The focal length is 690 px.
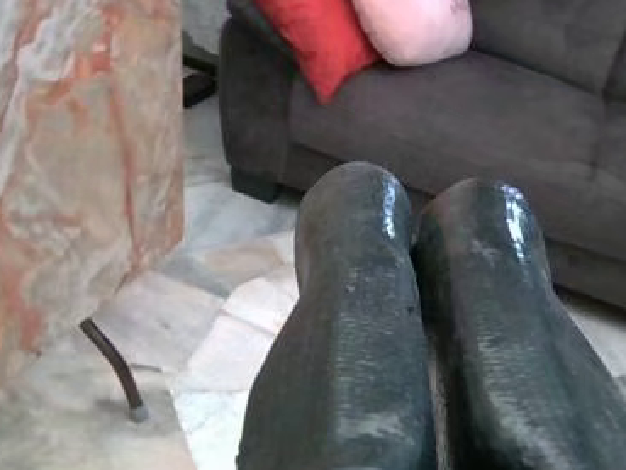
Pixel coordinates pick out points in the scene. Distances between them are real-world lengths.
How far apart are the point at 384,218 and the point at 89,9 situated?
2.955 feet

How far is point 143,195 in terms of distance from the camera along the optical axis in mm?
1109

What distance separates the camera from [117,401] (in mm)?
1243

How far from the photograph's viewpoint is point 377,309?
0.221 ft

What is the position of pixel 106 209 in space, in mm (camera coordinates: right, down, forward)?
(-304, -40, 1035)

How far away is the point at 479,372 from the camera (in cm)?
6.3

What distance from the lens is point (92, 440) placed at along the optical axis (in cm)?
117.1

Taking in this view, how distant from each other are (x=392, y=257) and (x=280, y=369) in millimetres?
19

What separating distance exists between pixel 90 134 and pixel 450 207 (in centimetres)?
93.1

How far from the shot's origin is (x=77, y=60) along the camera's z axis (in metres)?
0.891

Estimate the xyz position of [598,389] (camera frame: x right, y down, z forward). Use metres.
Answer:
(0.026, 0.014, 0.062)

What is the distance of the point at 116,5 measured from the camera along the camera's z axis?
0.929 meters

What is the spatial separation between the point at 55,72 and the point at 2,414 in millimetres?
622

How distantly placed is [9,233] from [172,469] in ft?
1.595

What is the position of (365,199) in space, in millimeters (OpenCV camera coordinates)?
(7, -5, 91)

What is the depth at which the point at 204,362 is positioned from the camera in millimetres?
1341

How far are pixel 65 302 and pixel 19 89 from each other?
0.329 meters

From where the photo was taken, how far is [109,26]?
0.927 metres
